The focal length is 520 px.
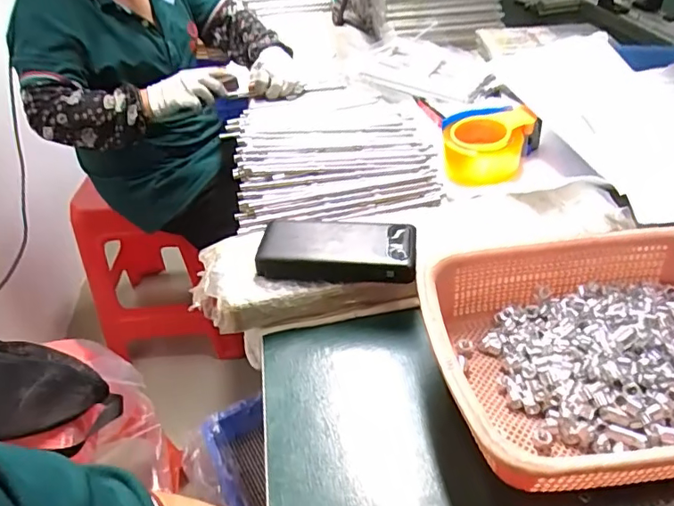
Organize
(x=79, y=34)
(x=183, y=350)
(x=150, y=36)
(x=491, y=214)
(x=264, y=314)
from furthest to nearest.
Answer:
(x=183, y=350) → (x=150, y=36) → (x=79, y=34) → (x=491, y=214) → (x=264, y=314)

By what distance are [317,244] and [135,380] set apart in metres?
0.577

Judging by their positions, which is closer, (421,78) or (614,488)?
(614,488)

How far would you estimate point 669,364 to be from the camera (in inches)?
16.48

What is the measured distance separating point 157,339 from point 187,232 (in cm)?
39.3

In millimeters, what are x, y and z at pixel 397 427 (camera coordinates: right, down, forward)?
(48, 140, 421)

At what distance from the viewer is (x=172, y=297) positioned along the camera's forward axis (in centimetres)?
161.2

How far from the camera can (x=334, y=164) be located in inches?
25.09

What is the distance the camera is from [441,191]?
0.615m

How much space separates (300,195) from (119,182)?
569 mm

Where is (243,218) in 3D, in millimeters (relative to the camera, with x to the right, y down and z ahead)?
(-107, -39, 600)

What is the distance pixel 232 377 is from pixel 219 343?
0.604ft

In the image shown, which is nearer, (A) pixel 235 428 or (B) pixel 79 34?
(B) pixel 79 34

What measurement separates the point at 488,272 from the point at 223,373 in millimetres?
1145

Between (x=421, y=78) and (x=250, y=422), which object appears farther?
(x=250, y=422)

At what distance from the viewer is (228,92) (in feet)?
3.044

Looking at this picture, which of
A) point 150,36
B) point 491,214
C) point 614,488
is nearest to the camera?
point 614,488

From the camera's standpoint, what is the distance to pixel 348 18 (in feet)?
4.302

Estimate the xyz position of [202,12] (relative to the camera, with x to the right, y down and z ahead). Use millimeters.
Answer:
(-279, -501, 1089)

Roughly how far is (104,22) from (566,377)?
83.5 centimetres

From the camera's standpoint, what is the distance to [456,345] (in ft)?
1.540

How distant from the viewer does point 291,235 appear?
0.523 metres

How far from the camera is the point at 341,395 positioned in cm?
45.1
